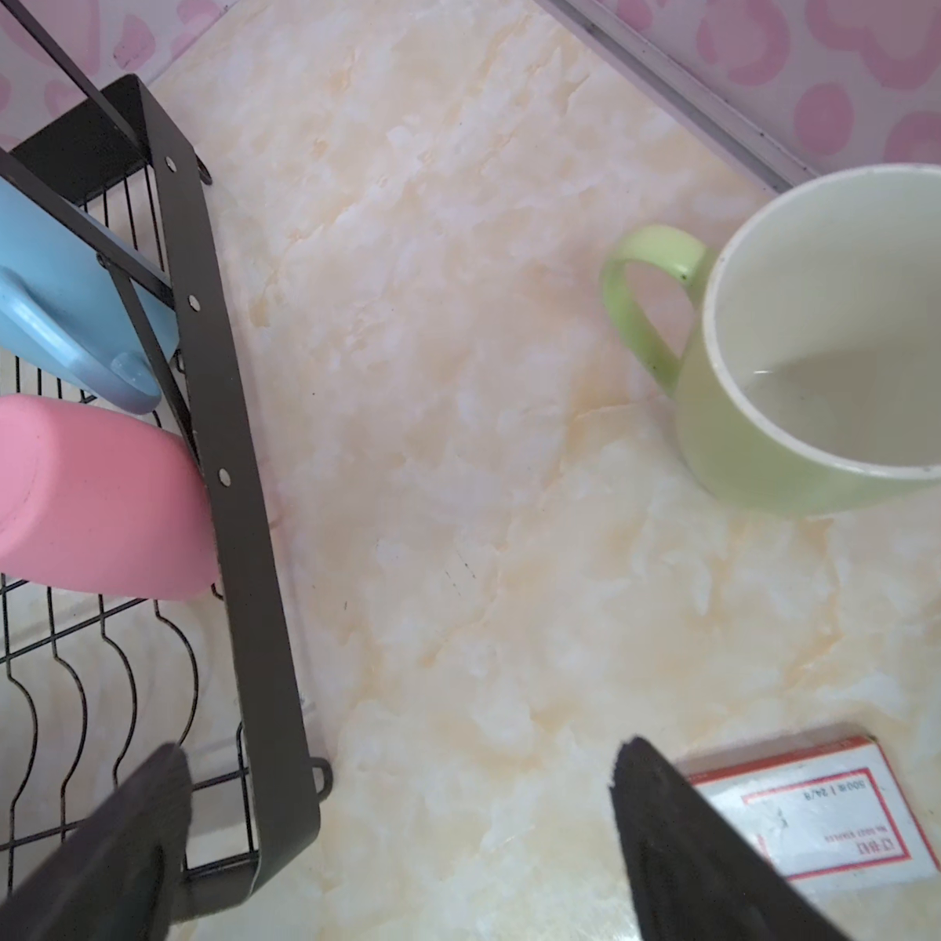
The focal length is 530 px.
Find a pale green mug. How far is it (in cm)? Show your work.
Location: (790, 464)
Edges: (822, 177), (912, 492)
Apparent size = √((912 − 822)² + (492 − 177)²) = 328 px
Real size ≈ 8.3 cm
Distance = focal length × real size / apparent size = 530 × 8.3 / 328 = 13.4 cm
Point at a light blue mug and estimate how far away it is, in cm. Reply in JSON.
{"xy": [37, 276], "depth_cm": 23.7}
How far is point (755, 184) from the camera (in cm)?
25.6
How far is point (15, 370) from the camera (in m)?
0.360
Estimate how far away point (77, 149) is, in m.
0.349
